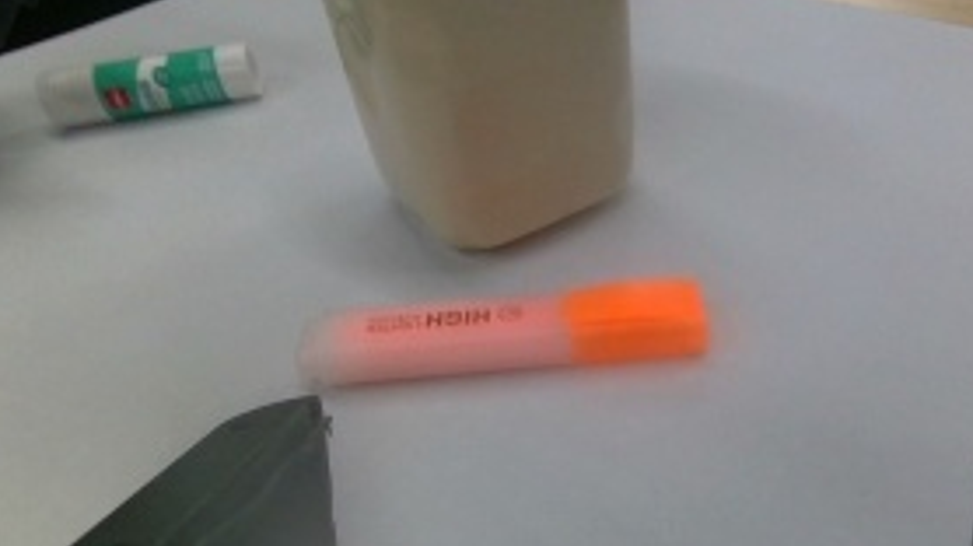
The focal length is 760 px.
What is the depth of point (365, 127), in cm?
27.0
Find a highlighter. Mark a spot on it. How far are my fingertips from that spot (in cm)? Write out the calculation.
Where the fingertips would meet: pixel (643, 424), depth ≈ 11.2 cm
Highlighter: pixel (502, 330), depth ≈ 21.9 cm
Forward = object depth - fingertip depth = 21.9 - 11.2 = 10.7 cm
Right of the fingertips ≈ -3.2 cm
Down from the fingertips ≈ -2.1 cm
Straight-line distance = sqrt(forward^2 + right^2 + down^2) = sqrt(10.7^2 + (-3.2)^2 + (-2.1)^2) = 11.4 cm
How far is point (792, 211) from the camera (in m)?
0.269
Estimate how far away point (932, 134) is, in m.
0.295
